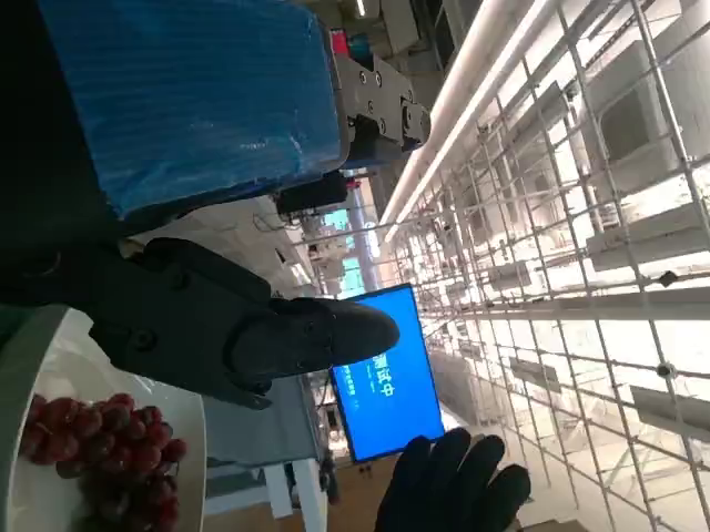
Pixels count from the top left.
Prompt: Which of these two is further from the camera: the surface at x=43, y=443, the surface at x=351, y=388?
Response: the surface at x=351, y=388

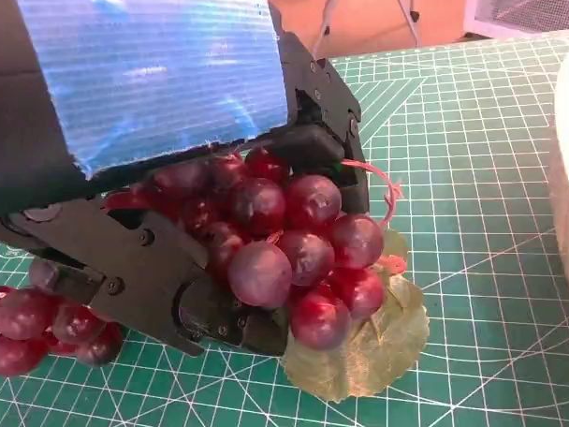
Prompt: Which of these two is further from the camera: the surface at x=553, y=87, the surface at x=345, y=419?
Response: the surface at x=553, y=87

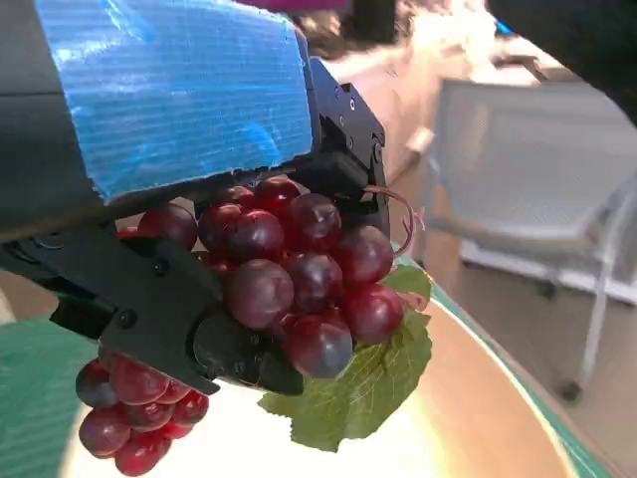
Prompt: Which of these two is further from the camera: the surface at x=561, y=133, the surface at x=596, y=426?
Response: the surface at x=596, y=426

